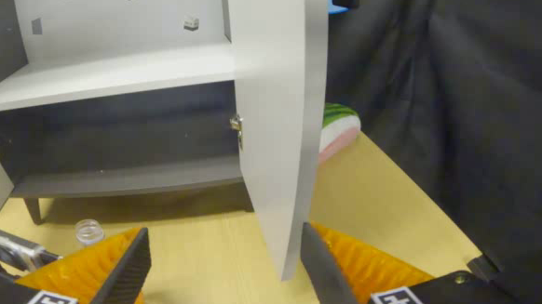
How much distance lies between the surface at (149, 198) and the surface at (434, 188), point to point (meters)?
Around 1.059 m.
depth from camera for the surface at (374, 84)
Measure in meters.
Around 0.910 m.
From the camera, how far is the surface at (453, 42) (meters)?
Around 0.762 m.
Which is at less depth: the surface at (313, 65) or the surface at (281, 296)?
The surface at (313, 65).
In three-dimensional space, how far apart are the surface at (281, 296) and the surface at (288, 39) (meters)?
Around 0.439 m.
